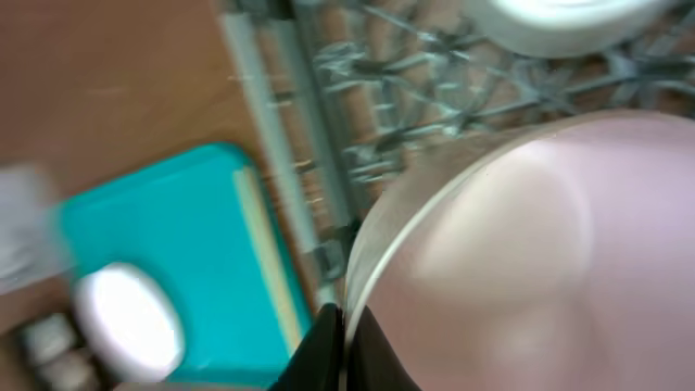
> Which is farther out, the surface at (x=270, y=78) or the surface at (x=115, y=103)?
surface at (x=115, y=103)
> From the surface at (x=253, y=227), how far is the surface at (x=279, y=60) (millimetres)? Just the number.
195
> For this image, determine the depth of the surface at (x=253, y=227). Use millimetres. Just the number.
387
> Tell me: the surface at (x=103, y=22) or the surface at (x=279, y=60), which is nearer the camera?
surface at (x=279, y=60)
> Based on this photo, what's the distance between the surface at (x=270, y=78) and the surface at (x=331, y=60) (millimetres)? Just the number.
57
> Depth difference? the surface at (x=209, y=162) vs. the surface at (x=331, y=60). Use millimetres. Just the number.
101
